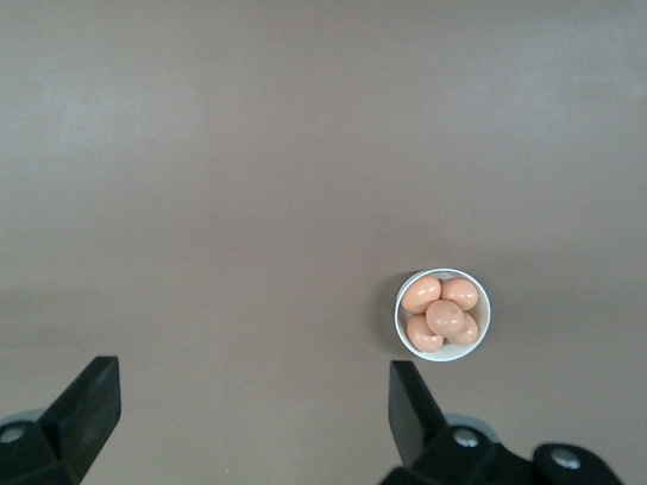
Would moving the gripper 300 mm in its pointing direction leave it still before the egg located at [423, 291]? Yes
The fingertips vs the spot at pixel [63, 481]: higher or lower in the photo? In the photo, the fingertips appear higher than the spot at pixel [63, 481].
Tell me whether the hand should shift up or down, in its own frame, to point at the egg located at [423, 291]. It's down in the gripper's frame.
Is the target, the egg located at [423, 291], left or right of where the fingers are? My answer: right.
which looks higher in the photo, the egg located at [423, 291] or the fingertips The egg located at [423, 291] is higher in the photo.
